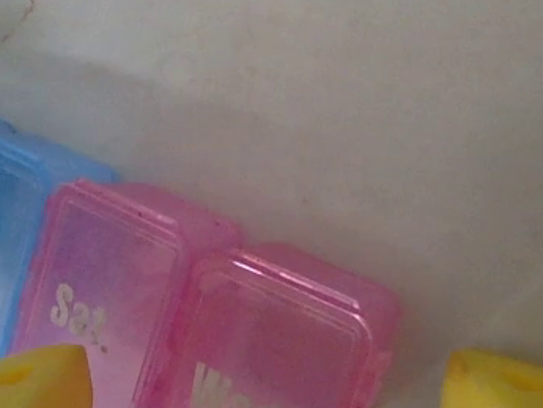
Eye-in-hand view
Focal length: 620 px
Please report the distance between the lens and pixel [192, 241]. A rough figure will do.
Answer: 4 in
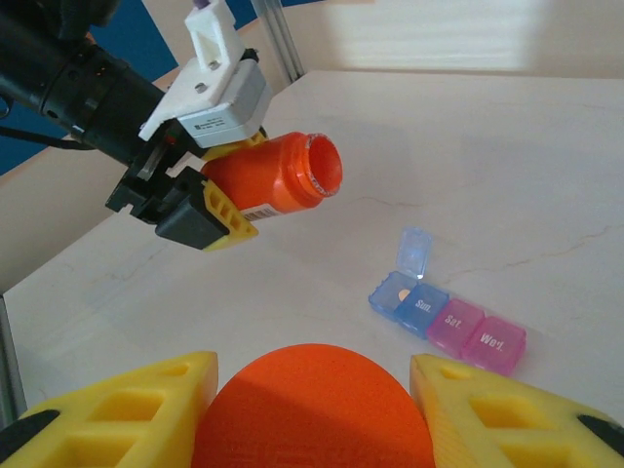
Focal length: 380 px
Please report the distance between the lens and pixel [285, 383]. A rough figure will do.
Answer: 3 in
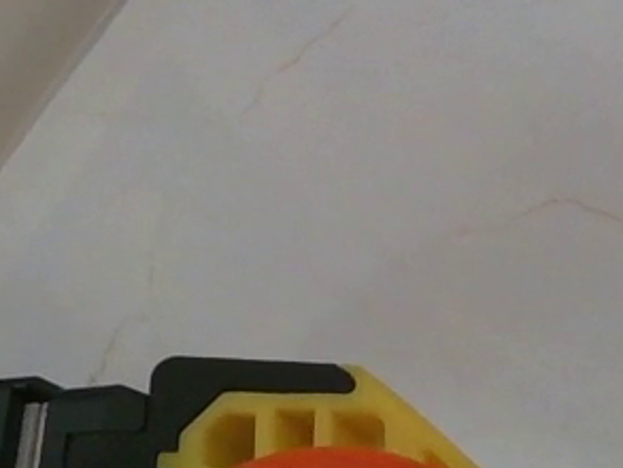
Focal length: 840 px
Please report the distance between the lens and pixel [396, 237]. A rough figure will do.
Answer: 18 in
